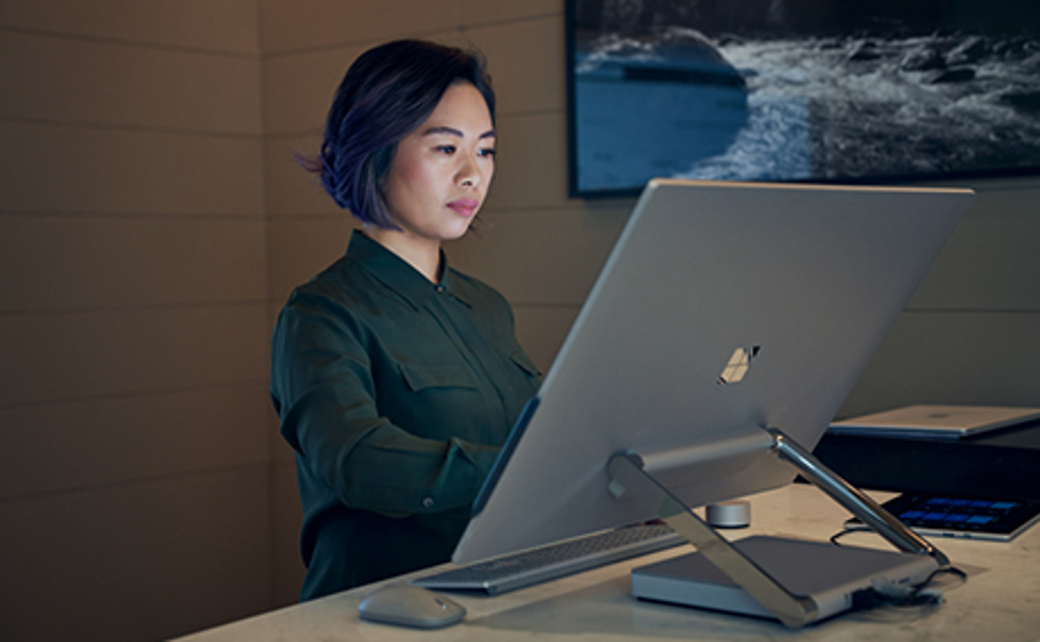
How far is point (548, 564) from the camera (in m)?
1.41
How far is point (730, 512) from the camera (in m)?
1.63
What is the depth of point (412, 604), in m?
1.19
